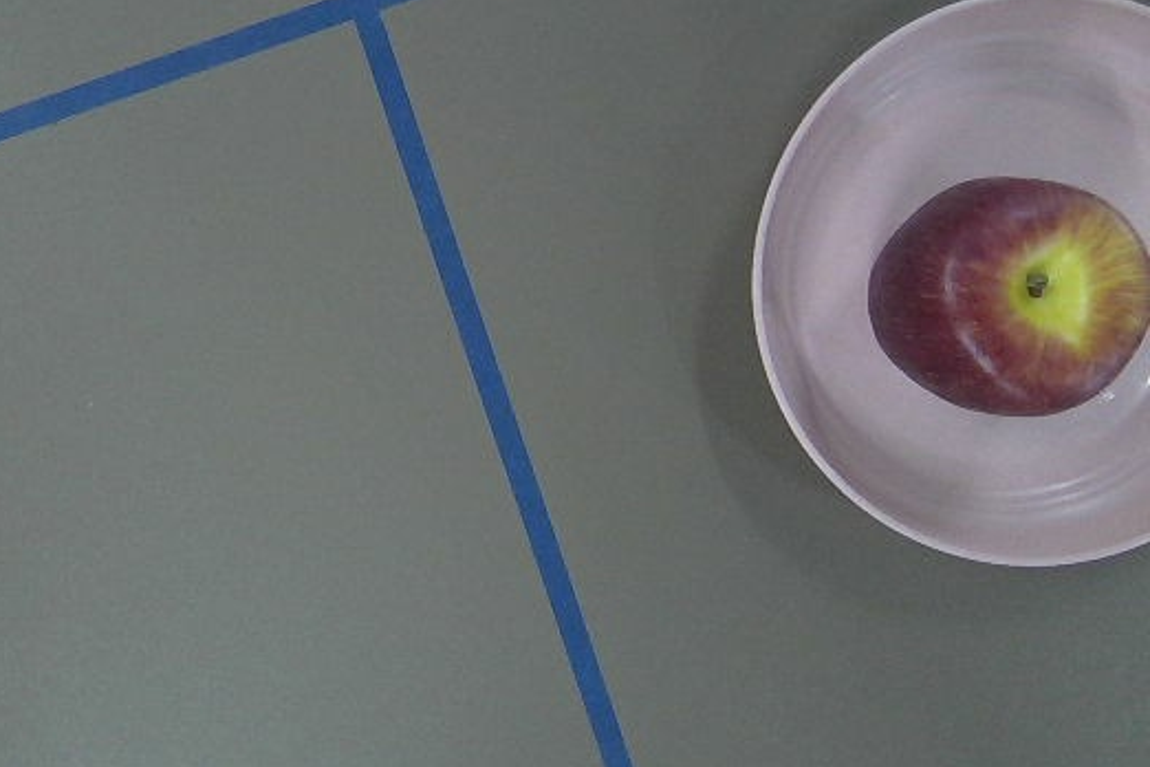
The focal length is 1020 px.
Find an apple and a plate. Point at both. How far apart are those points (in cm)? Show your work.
Apple: pixel (1010, 289), depth ≈ 31.0 cm
Plate: pixel (1025, 84), depth ≈ 36.6 cm
Gap in the image plane ≈ 8.4 cm
Depth gap = 36.6 - 31.0 = 5.6 cm
Straight-line distance = √(gap in the image plane² + depth gap²) = √(8.4² + 5.6²) = 10.1 cm
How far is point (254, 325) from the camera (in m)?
0.39
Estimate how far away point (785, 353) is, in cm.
36.7
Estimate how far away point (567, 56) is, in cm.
37.9
